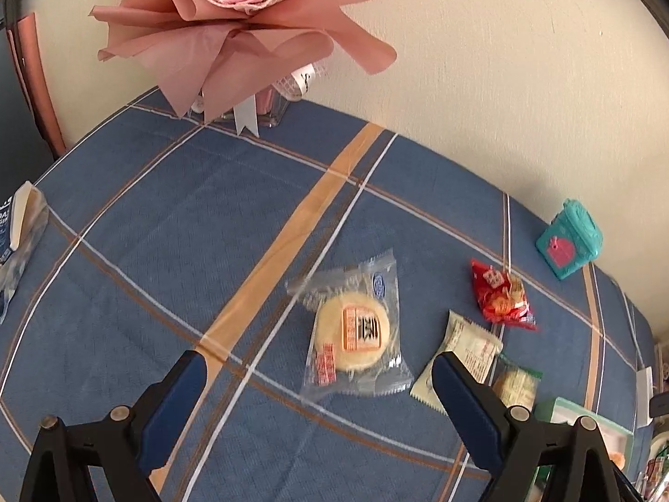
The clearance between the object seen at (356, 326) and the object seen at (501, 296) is 3.9 inches.
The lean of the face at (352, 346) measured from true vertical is 61 deg.
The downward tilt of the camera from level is 55 deg.
